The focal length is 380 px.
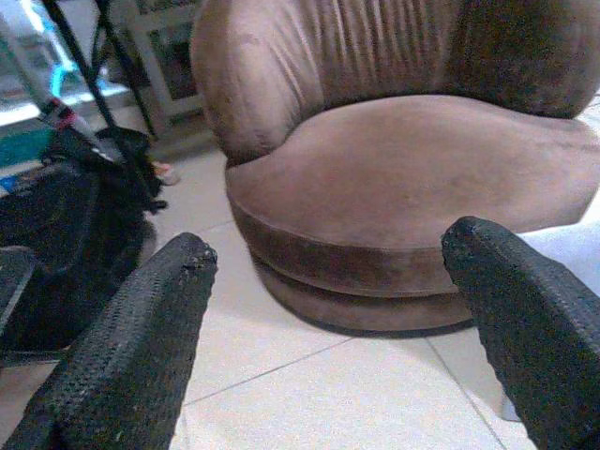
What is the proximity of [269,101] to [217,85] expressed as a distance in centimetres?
12.2

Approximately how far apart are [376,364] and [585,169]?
22.43 inches

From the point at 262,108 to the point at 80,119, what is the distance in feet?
2.58

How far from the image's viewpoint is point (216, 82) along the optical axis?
0.74m

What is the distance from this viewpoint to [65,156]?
120.4cm

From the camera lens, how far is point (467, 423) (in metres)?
0.74

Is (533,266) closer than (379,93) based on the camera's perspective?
Yes

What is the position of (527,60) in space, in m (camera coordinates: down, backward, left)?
(-0.354, -0.818, -0.484)

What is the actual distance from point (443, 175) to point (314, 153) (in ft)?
0.86

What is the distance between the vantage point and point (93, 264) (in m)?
0.94

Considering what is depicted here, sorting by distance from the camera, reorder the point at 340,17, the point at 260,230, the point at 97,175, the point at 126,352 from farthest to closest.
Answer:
the point at 97,175 > the point at 340,17 > the point at 260,230 > the point at 126,352

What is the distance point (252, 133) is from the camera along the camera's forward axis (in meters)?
0.80

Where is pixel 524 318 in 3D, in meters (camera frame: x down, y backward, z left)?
(0.018, -0.072, -0.042)

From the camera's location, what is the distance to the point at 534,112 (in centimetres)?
85.6

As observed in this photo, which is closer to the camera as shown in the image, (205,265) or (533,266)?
(533,266)

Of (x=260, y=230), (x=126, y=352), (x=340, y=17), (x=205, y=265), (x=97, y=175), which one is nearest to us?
(x=126, y=352)

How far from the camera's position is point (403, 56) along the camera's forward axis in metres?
0.94

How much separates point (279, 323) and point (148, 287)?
91.8cm

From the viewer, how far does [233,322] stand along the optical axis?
3.213 feet

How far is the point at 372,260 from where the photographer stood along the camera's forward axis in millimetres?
666

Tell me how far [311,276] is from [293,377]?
259 millimetres

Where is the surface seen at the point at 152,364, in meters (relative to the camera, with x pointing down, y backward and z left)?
(0.024, -0.066, 0.026)

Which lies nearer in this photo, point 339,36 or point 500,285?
point 500,285
